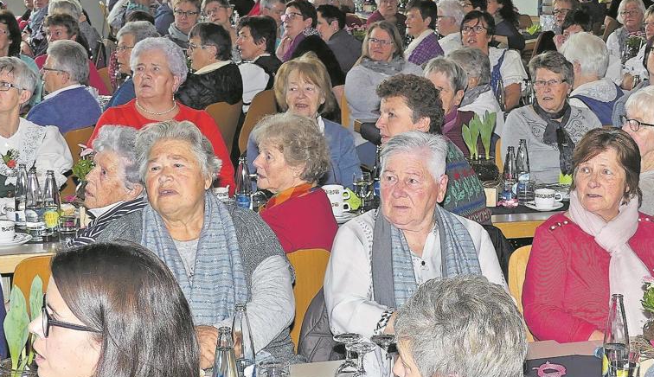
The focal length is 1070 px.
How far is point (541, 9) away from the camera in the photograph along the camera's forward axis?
18181mm

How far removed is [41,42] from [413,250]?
7.32 m

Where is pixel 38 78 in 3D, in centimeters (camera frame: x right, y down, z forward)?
(-184, -70, 690)

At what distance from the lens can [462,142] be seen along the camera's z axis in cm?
643

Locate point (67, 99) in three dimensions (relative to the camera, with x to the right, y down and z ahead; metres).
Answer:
(-1.62, -0.56, 6.79)

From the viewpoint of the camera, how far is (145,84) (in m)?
6.10

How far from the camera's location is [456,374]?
2254mm

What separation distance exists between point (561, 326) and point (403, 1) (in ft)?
41.4

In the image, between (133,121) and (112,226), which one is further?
(133,121)

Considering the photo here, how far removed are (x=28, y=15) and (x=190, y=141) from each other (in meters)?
9.48

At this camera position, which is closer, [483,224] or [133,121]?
[483,224]

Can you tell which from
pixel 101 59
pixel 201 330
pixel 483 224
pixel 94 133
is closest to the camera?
pixel 201 330

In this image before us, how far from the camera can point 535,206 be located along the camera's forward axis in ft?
18.0

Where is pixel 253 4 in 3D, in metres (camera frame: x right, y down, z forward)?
(-0.91, -2.30, 13.46)

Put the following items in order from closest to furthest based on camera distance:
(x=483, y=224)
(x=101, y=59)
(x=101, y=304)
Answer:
(x=101, y=304)
(x=483, y=224)
(x=101, y=59)

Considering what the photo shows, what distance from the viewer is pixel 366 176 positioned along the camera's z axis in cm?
583

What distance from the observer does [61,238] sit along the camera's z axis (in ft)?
16.1

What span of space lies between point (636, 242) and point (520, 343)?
187 centimetres

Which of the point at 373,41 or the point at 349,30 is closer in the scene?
the point at 373,41

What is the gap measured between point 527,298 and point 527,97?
5104 millimetres

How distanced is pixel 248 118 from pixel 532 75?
1983 millimetres

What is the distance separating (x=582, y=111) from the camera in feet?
20.9

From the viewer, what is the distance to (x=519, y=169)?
5.77 meters
